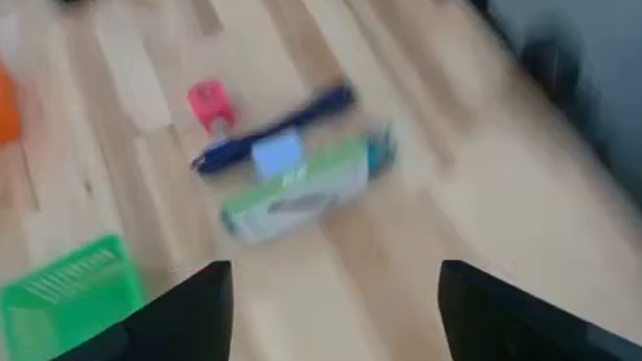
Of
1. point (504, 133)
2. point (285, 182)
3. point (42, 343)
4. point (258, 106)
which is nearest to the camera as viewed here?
point (285, 182)

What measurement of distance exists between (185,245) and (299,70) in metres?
0.208

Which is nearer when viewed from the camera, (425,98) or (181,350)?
(181,350)

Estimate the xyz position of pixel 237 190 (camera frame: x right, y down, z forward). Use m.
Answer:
(-0.080, 0.010, 0.471)

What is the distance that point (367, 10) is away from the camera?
53.9cm

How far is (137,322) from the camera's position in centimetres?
7.4

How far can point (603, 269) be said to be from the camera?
41.5cm

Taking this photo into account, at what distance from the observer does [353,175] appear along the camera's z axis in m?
0.408

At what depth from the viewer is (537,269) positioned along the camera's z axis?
42.0 cm

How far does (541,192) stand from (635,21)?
0.209 m

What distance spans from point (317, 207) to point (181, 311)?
359 mm

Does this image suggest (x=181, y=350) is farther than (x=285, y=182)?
No

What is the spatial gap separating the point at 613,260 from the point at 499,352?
397mm

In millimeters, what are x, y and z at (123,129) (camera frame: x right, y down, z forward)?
(-204, -52, 509)

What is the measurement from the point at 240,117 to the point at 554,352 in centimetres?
45.6

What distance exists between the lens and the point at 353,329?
413 mm

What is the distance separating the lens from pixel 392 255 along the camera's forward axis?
0.435 m

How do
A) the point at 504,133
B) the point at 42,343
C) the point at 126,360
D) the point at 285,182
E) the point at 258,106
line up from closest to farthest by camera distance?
the point at 126,360 → the point at 285,182 → the point at 42,343 → the point at 504,133 → the point at 258,106

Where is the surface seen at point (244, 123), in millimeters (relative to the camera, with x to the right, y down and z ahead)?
(-76, -56, 499)

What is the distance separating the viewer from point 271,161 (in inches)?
17.73

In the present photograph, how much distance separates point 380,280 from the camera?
16.82 inches

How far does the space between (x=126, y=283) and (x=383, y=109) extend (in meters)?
0.288

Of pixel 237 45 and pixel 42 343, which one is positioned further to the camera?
pixel 237 45
